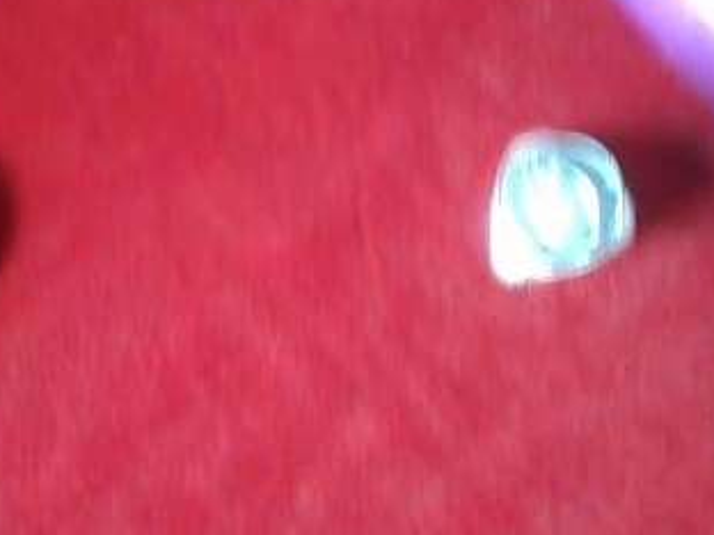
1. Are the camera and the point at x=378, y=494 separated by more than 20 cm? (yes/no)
Yes
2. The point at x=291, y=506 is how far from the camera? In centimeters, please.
Measured from the camera, the point at x=291, y=506 is 44.3 cm away.
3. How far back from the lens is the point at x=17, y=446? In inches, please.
In camera coordinates, the point at x=17, y=446 has a depth of 17.7 in.
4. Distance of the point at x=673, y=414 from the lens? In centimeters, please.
Measured from the camera, the point at x=673, y=414 is 43.6 cm away.
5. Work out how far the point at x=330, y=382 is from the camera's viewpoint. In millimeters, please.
The depth of the point at x=330, y=382 is 444 mm.
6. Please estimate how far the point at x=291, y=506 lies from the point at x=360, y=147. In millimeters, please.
The real-world distance between the point at x=291, y=506 and the point at x=360, y=147 is approximately 117 mm.
